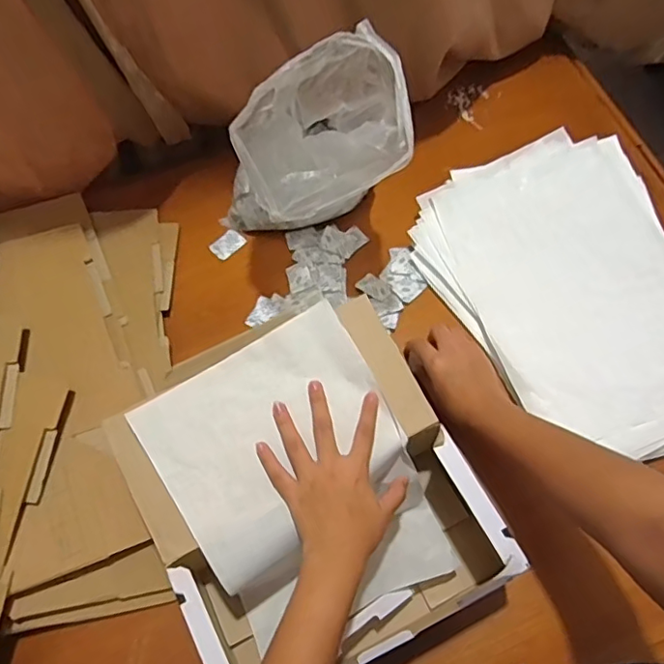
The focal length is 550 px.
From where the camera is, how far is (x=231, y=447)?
49.6 centimetres

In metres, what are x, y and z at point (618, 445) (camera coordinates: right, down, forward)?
(0.298, 0.121, 0.562)

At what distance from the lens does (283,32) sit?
0.676 meters

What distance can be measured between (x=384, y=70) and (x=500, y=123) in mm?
368

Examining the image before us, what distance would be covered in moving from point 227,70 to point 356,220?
222mm

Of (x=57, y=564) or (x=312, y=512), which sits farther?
(x=57, y=564)

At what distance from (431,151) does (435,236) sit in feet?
0.518

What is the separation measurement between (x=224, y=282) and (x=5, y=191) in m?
0.294

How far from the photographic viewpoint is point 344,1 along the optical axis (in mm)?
638

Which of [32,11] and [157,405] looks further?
[32,11]

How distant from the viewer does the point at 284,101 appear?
645 mm

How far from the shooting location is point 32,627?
1.710 ft

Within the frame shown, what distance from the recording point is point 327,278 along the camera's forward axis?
2.266 ft

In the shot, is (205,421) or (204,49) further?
(204,49)

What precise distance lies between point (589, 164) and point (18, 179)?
70.2 cm

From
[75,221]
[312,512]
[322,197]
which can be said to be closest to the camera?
[312,512]

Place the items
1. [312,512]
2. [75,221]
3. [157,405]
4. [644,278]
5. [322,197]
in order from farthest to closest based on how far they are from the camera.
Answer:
[75,221] → [644,278] → [322,197] → [157,405] → [312,512]

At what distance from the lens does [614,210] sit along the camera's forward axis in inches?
27.48

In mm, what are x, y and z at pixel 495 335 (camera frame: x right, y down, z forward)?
(186, 10, 634)

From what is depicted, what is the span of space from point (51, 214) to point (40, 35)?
212 millimetres

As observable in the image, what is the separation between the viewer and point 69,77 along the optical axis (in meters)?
0.630

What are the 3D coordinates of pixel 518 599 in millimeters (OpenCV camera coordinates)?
(186, 269, 516)

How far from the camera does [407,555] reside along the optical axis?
0.525 meters
